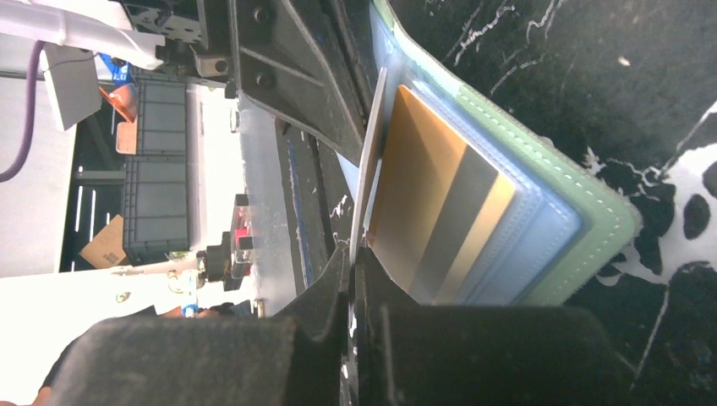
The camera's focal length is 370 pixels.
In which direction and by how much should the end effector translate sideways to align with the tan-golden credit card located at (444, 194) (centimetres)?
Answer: right 3.0
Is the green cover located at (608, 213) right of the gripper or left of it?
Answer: right
